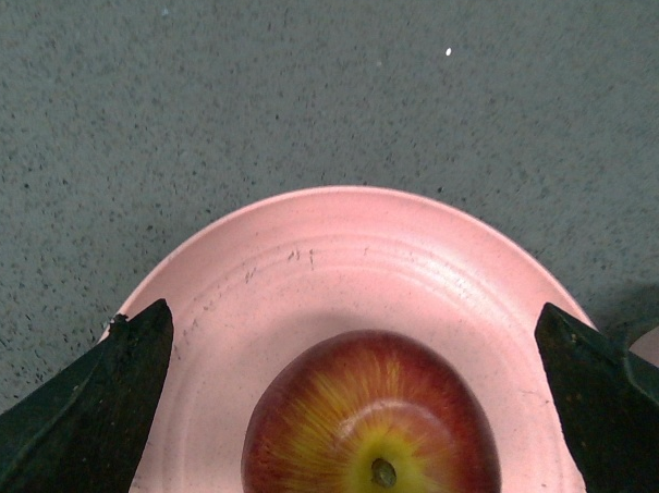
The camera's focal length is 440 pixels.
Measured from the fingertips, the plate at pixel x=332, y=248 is 0.105 metres away.
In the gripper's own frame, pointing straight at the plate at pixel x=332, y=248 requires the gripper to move down.
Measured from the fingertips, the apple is 0.035 metres away.
